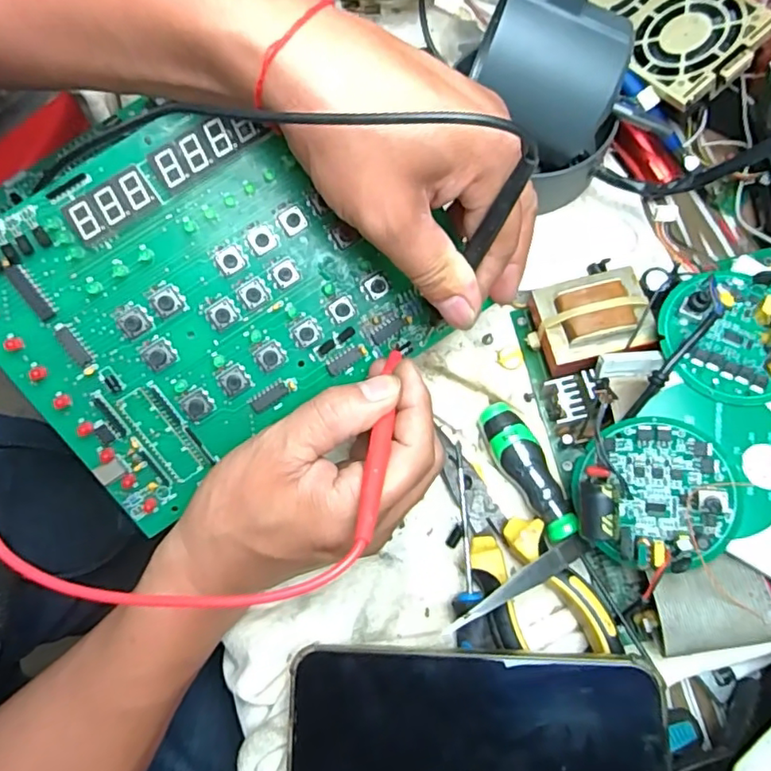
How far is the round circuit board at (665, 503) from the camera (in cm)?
26.7
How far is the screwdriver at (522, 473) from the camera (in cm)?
30.7
